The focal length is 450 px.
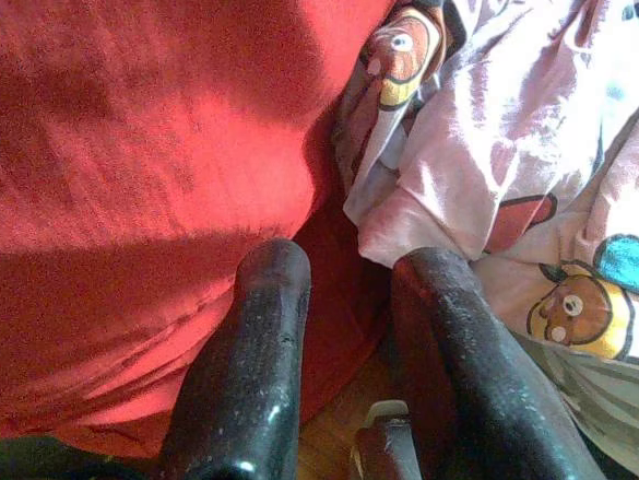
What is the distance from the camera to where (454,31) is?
0.924 feet

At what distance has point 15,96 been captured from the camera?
0.086 m

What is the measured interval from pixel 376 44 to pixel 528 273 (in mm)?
194

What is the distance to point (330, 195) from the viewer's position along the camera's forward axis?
13.17 inches

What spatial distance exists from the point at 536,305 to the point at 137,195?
28.1 cm

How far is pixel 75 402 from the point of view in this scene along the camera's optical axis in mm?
210

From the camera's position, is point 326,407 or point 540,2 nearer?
point 540,2

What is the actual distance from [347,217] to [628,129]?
0.698ft

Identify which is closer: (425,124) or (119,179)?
(119,179)

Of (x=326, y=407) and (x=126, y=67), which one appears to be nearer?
(x=126, y=67)

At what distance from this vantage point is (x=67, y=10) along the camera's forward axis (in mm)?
81

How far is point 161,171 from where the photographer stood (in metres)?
0.126

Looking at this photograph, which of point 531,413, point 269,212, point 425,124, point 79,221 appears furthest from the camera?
point 425,124

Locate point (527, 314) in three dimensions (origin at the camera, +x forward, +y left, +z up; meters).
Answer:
(0.315, -0.148, -0.053)

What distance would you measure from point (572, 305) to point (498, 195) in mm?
86

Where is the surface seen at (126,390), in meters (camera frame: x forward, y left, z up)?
(0.249, 0.111, -0.086)

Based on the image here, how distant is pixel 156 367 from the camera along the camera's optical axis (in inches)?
9.87

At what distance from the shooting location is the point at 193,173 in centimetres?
14.0

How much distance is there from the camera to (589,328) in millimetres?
273

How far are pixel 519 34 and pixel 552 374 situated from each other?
0.300 m

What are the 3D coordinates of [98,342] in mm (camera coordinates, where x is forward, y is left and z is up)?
(172, 87, -41)

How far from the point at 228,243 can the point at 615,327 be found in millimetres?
239

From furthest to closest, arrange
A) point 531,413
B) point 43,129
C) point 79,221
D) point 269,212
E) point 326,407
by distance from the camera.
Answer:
point 326,407
point 269,212
point 79,221
point 43,129
point 531,413
